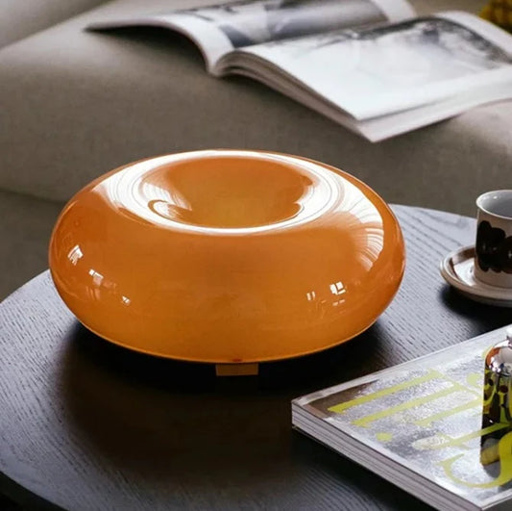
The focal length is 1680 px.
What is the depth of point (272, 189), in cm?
155.0
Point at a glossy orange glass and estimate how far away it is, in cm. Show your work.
Position in the image: (228, 257)
Endpoints: (49, 254), (403, 257)
Size in pixels = √((403 - 49)² + (257 - 254)²) = 354 px
True size ≈ 30.0 cm
Depth = focal length × true size / size in pixels = 1680 × 30.0 / 354 = 142.4 cm
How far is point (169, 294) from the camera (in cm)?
138.9
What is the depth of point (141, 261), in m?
1.404
